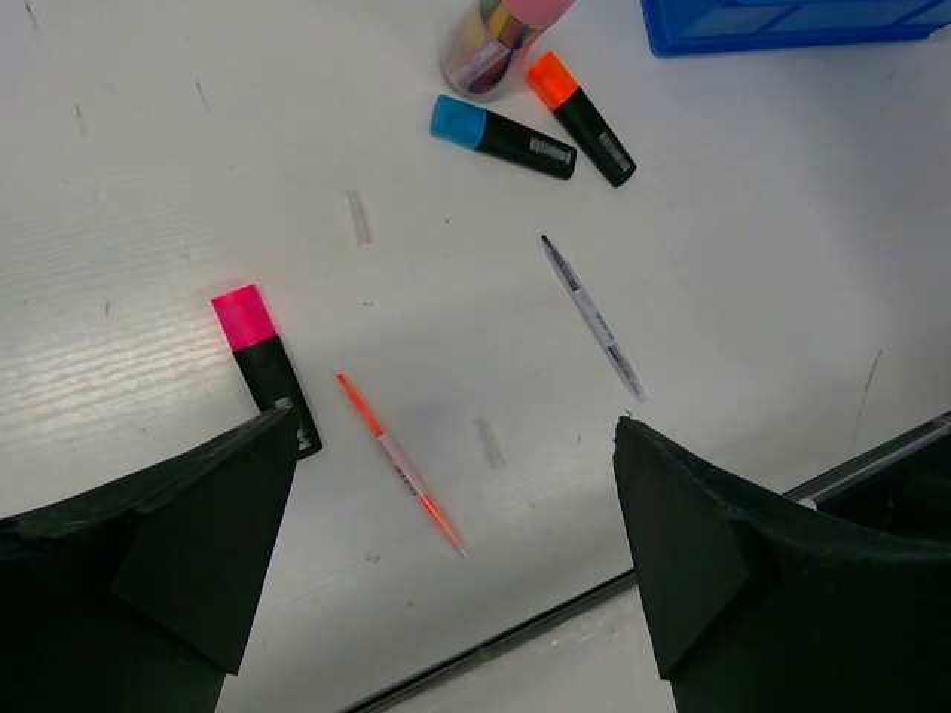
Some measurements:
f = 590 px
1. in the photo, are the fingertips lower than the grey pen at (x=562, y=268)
Yes.
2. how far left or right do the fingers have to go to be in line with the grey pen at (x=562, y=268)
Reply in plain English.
0.066 m to the right, approximately.
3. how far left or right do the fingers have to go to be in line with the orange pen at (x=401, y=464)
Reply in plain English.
0.042 m to the left, approximately.
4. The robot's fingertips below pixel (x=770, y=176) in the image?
Yes.
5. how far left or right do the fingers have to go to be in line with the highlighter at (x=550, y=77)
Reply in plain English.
0.055 m to the right, approximately.
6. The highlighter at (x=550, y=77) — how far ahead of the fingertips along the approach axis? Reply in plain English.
0.326 m forward.
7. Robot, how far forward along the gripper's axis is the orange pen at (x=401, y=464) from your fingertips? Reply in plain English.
0.104 m.
